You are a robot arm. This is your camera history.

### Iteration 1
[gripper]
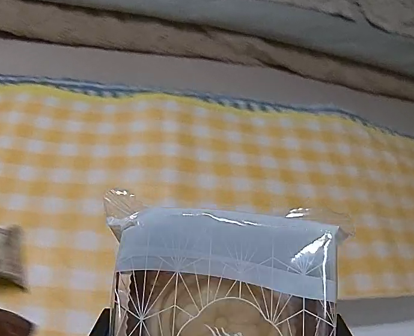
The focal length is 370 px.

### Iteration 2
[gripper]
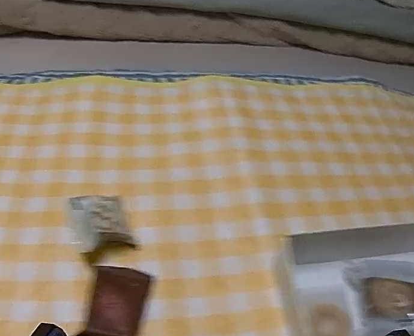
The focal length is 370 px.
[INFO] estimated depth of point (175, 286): 35cm.
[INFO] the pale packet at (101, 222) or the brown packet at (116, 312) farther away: The pale packet.
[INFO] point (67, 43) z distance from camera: 68cm.
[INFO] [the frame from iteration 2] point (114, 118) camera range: 50cm.
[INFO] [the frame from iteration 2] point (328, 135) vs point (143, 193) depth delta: 10cm.
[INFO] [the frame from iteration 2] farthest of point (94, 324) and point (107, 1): Point (107, 1).
